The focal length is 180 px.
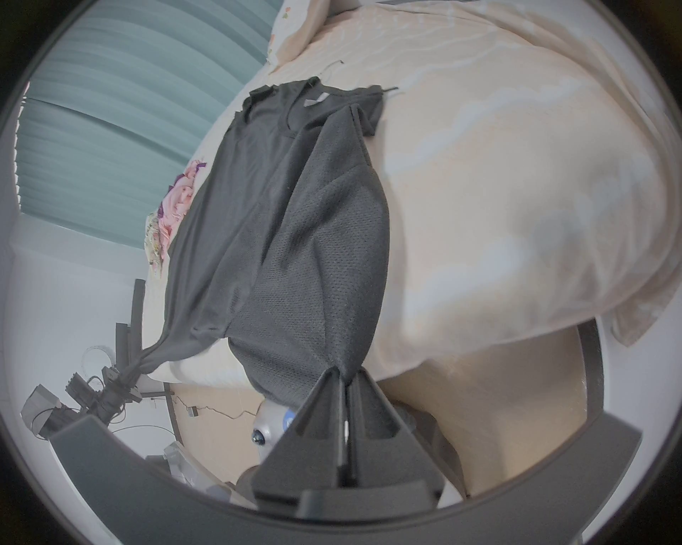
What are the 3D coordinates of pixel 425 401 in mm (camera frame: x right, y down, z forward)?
(227, 343, 400)

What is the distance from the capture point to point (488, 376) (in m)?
0.342

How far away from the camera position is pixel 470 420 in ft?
1.077

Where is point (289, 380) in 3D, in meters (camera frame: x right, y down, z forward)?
(-0.034, 0.073, 0.111)

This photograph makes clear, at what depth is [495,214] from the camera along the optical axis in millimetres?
68

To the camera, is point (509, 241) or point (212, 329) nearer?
point (509, 241)

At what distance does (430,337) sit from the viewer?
0.081 m

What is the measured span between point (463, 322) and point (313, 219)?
0.096 m

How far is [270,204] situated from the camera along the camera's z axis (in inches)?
5.67

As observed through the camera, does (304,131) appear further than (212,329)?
No

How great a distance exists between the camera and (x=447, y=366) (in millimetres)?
406

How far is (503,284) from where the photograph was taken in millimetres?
64

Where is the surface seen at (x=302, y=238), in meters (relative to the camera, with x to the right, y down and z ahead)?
(-0.023, -0.021, 0.112)

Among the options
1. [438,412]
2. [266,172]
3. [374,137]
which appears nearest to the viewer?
[374,137]

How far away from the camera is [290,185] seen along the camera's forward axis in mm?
136

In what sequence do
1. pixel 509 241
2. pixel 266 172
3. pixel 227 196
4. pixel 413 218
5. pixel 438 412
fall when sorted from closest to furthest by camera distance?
pixel 509 241 < pixel 413 218 < pixel 266 172 < pixel 227 196 < pixel 438 412

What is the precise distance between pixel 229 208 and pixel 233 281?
0.367ft

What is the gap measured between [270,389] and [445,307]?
0.131m

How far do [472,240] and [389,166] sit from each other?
6.4 centimetres

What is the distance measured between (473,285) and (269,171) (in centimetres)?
20.4

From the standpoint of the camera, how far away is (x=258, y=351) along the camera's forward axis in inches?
5.06

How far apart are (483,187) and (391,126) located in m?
0.077

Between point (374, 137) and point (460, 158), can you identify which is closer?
point (460, 158)
